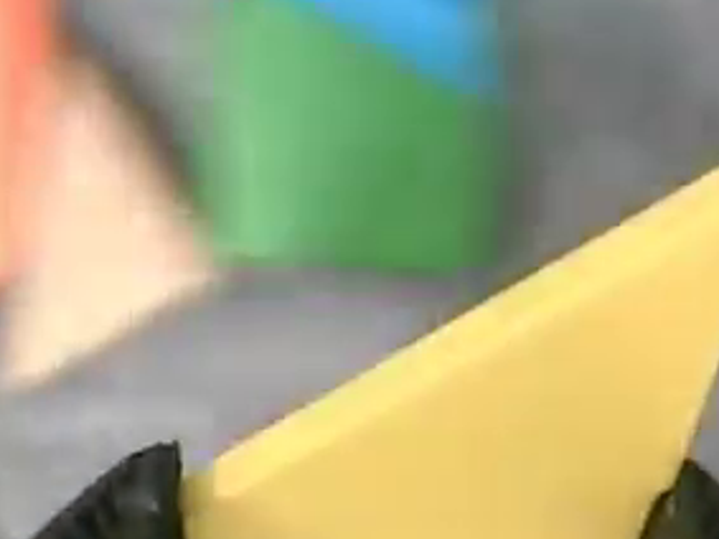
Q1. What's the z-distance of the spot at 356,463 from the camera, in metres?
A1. 0.112

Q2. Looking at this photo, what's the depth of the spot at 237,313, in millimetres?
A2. 159

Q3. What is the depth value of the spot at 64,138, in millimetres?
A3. 148

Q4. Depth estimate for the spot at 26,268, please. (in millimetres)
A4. 152

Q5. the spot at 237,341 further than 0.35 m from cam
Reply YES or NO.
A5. NO.

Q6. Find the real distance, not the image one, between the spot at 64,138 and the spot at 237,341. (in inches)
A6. 1.4

